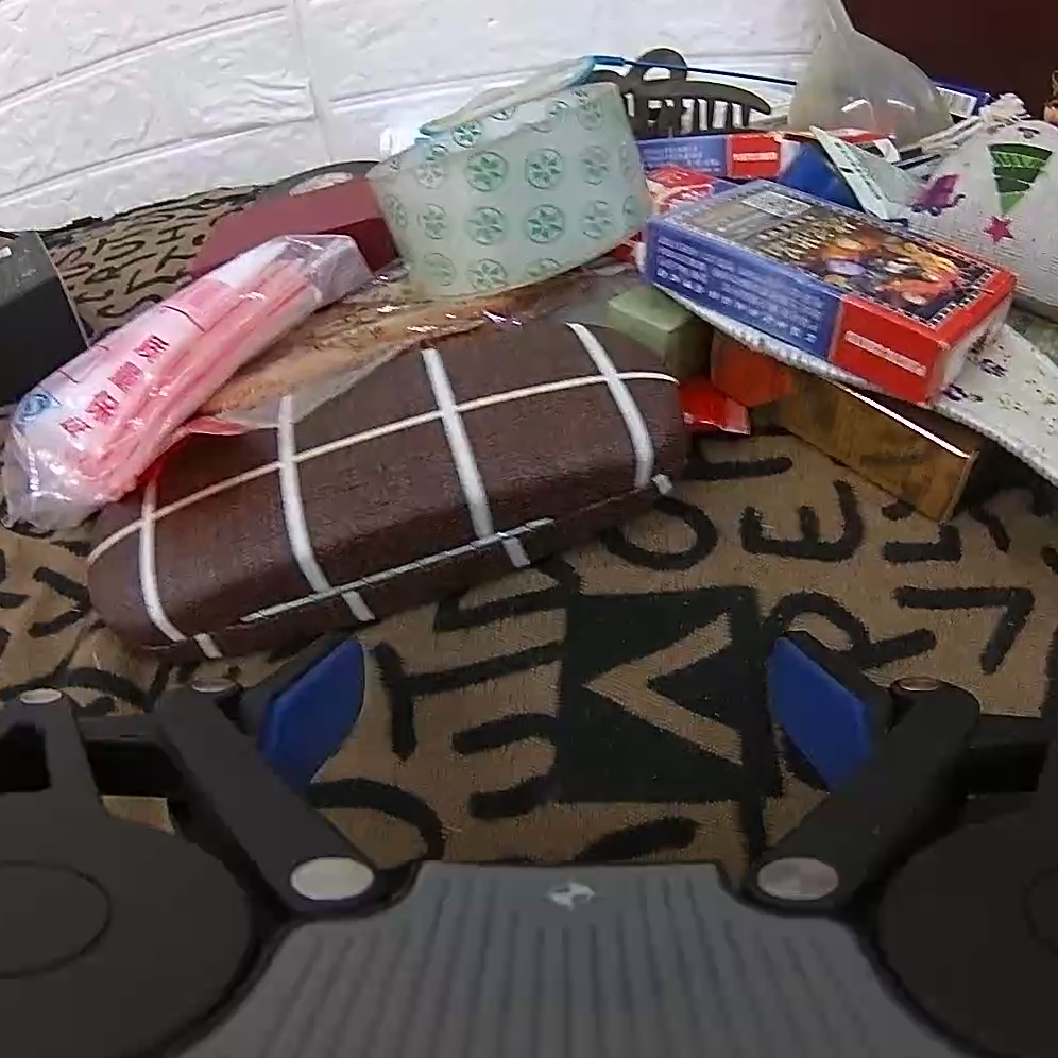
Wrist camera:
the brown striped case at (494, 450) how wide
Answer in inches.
1.9 in
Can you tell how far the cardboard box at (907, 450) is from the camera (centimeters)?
16.3 cm
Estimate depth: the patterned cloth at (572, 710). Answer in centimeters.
13.8 cm
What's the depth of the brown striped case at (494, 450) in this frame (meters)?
0.152 m
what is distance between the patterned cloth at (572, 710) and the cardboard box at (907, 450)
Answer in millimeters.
91 mm
